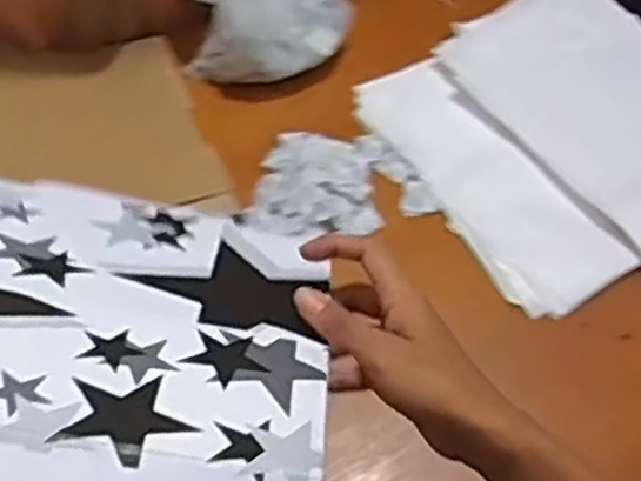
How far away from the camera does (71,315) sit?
48.6 cm

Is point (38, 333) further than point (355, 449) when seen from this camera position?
No

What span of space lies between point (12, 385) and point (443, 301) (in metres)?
0.56

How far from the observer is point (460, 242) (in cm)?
95.6

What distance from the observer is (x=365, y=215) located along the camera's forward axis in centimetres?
97.0

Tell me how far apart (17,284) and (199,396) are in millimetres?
129

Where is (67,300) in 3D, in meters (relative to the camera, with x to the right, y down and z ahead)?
(-0.138, 0.032, 0.500)

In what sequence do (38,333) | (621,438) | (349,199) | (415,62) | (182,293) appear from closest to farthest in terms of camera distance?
1. (38,333)
2. (182,293)
3. (621,438)
4. (349,199)
5. (415,62)

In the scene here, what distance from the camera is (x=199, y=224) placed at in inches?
24.82

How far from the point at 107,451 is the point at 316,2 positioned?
0.77 m

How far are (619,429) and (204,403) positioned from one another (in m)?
0.57

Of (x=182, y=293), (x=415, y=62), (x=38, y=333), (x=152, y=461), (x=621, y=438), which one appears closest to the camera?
(x=152, y=461)

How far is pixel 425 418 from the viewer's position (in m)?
0.49

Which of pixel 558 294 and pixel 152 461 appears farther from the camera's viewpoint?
pixel 558 294

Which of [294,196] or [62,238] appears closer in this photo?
[62,238]

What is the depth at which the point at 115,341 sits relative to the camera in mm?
476

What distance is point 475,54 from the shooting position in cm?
111.7

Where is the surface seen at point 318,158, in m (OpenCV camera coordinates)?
(-0.002, -0.093, 0.999)

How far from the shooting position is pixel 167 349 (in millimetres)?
479

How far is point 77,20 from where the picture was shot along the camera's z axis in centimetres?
104.4

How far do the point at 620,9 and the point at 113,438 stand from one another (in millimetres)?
943

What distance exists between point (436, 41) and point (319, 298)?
0.68 metres

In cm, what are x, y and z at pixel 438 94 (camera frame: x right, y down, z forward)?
(14.2, -17.5, 105.4)
